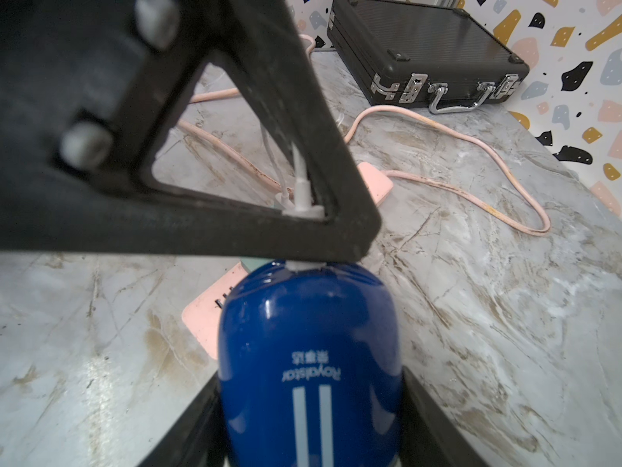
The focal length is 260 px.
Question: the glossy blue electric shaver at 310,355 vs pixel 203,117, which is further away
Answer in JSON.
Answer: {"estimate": "pixel 203,117"}

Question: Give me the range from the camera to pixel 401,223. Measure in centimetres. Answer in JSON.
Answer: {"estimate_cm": 29.1}

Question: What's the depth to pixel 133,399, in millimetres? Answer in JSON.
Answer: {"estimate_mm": 173}

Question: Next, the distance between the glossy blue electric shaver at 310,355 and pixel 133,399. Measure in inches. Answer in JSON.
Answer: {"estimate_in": 6.7}

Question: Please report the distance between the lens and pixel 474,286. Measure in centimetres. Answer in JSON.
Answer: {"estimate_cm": 27.0}

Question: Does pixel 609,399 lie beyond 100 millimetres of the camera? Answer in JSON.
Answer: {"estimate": true}

